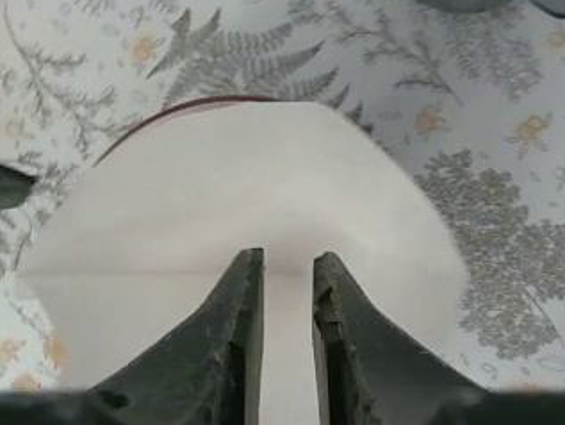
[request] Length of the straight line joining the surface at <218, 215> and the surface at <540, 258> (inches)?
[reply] 11
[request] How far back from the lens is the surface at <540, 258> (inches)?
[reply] 16
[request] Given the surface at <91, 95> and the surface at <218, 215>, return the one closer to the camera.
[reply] surface at <218, 215>
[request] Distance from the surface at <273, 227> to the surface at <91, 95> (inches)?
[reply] 10
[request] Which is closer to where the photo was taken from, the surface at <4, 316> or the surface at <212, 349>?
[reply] surface at <212, 349>
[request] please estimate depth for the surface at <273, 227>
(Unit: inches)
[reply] 8
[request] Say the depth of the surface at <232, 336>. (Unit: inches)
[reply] 4
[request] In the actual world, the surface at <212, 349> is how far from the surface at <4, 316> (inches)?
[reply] 15
